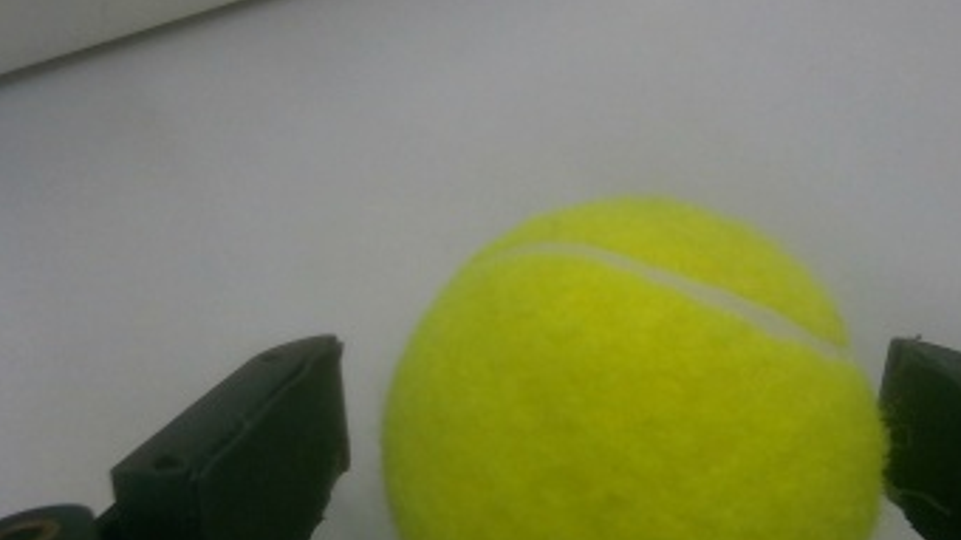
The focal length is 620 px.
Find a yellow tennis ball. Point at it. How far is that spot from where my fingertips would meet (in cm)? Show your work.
Where the fingertips would meet: at (598, 357), depth ≈ 11.2 cm
Yellow tennis ball: at (637, 433), depth ≈ 6.4 cm
Ahead = object depth − fingertip depth = 6.4 − 11.2 = -4.8 cm
Right of the fingertips ≈ 0.0 cm
Down from the fingertips ≈ 0.5 cm
Distance = √(ahead² + right² + down²) = √((-4.8)² + 0.0² + 0.5²) = 4.8 cm
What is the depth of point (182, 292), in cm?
14.4
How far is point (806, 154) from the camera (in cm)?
17.1
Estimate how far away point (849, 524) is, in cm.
7.0
